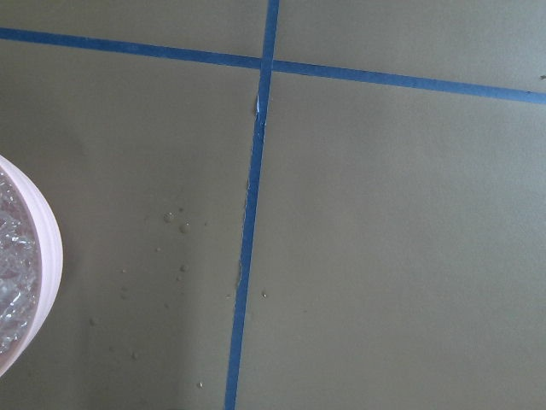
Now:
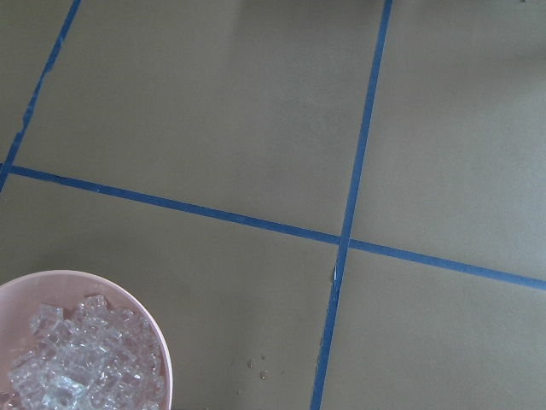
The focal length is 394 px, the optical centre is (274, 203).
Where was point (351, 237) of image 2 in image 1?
[275, 57]
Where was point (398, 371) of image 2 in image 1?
[338, 207]
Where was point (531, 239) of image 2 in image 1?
[496, 39]
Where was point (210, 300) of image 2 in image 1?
[108, 151]
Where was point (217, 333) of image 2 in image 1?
[123, 189]
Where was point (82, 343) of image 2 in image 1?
out of view
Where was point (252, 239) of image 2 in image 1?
[150, 72]
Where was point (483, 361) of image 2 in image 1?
[434, 187]
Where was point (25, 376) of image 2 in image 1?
out of view
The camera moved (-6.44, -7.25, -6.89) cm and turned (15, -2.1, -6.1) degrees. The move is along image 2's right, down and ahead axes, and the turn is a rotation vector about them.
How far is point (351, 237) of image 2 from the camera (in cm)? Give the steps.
In image 1: (275, 57)
Lens distortion: small
Corrected for the turn = (275, 57) rotated by (-15, 2.1, 6.1) degrees = (298, 168)
Parallax in y = 168 − 237 = -69 px
Pixels from centre = 168 − 203 = -35 px
Depth = (focal length × move down − pixels from centre × move ahead) / parallax = (394 × (-7.25) − (-35) × (-6.89)) / (-69) = (-2856.5 − 241.15) / (-69) = -3097.65 / (-69) = 44.9 cm
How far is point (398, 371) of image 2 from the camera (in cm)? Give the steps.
In image 1: (338, 207)
Lens distortion: small
Corrected for the turn = (338, 207) rotated by (-15, 2.1, 6.1) degrees = (349, 321)
Parallax in y = 321 − 371 = -50 px
Pixels from centre = 321 − 203 = 118 px
Depth = (focal length × move down − pixels from centre × move ahead) / parallax = (394 × (-7.25) − 118 × (-6.89)) / (-50) = (-2856.5 − (-813.02)) / (-50) = -2043.48 / (-50) = 40.9 cm
